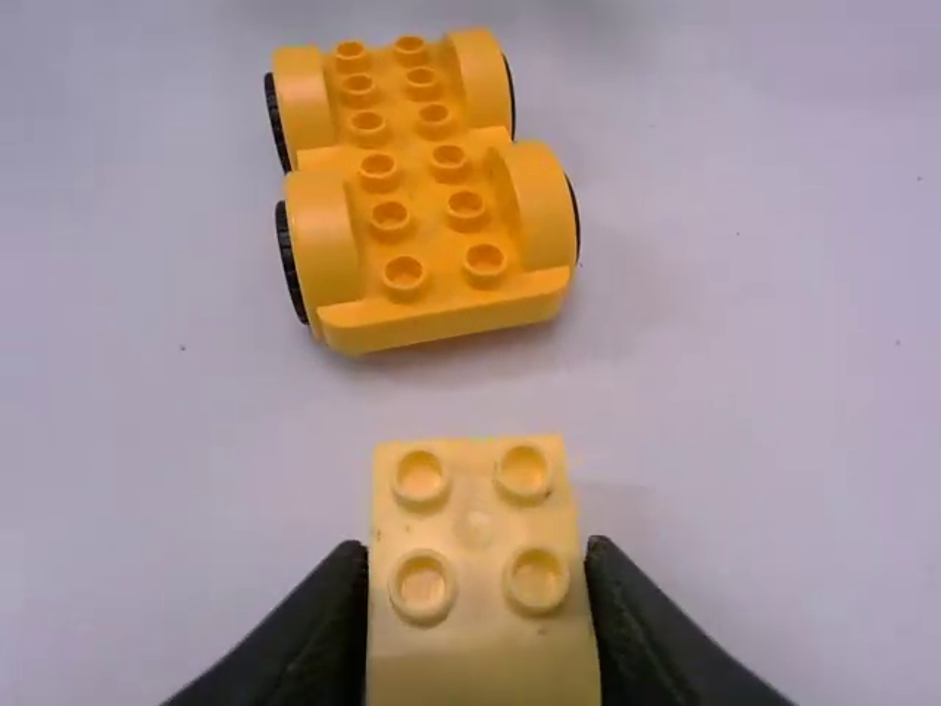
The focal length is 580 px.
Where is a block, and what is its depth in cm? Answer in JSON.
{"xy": [478, 592], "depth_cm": 8.2}
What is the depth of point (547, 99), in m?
0.183
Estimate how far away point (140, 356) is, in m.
0.126
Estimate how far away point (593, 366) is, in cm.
12.8
